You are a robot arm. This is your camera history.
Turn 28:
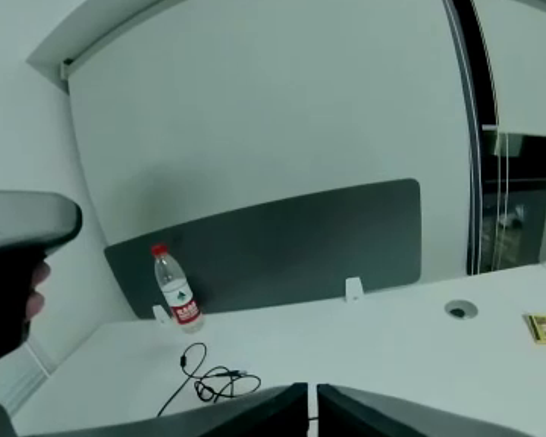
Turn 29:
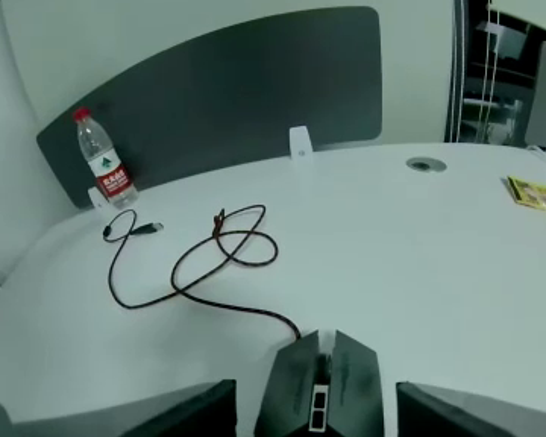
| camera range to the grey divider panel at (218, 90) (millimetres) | 404 |
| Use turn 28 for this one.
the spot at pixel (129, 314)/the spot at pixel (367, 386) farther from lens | spot at pixel (129, 314) |
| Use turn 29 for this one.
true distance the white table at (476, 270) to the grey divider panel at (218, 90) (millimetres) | 462 |
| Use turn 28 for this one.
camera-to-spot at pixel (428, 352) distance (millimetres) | 258 |
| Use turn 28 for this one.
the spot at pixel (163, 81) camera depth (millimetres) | 648 |
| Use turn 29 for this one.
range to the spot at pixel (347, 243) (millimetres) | 212 |
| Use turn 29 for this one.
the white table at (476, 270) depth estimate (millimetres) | 145 |
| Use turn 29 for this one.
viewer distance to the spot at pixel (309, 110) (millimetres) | 404 |
